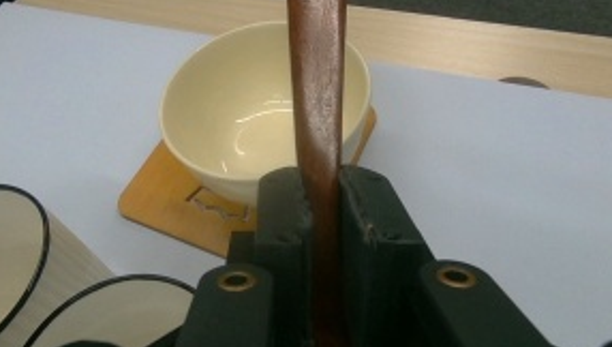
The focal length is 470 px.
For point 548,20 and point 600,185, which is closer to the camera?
point 600,185

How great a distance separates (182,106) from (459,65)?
22.6cm

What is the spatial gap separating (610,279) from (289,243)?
239mm

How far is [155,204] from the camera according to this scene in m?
0.303

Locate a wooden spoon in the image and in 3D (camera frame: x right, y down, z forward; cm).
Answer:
[317,76], at (0.2, -2.0, 9.6)

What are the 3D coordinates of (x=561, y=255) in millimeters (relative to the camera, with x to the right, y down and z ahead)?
(138, 45, 258)

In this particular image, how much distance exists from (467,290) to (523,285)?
0.681ft

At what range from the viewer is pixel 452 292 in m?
0.068

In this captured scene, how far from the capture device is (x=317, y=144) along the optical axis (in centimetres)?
9.8

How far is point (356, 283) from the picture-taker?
84mm

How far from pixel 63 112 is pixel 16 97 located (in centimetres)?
5.9

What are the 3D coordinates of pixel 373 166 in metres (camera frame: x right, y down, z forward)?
(0.043, -0.005, 0.305)

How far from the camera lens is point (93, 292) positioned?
17.1cm

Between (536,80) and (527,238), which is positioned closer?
(527,238)

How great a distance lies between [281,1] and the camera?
457 millimetres

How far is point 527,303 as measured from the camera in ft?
0.806

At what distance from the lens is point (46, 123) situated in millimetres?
367

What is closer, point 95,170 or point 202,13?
point 95,170
